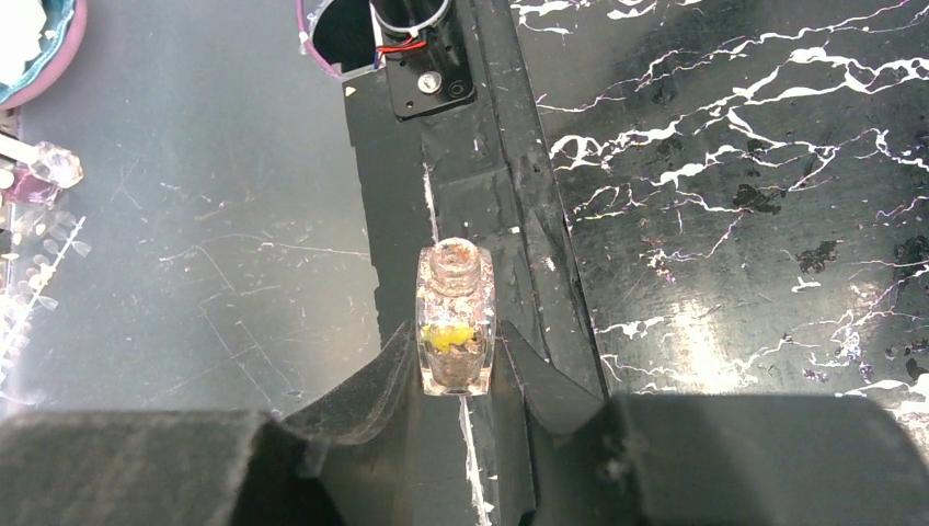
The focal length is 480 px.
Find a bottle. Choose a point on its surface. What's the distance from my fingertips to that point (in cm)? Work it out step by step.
Where the fingertips would meet: pixel (440, 324), depth: about 14.9 cm
Bottle: pixel (456, 320), depth: about 12.1 cm
Ahead = object depth - fingertip depth = 12.1 - 14.9 = -2.8 cm
Right of the fingertips: about 0.6 cm
Down from the fingertips: about -0.4 cm
Total distance = sqrt(ahead^2 + right^2 + down^2) = sqrt((-2.8)^2 + 0.6^2 + (-0.4)^2) = 2.9 cm
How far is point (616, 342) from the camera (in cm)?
31.3
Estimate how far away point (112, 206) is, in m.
0.45
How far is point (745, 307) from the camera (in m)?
0.30
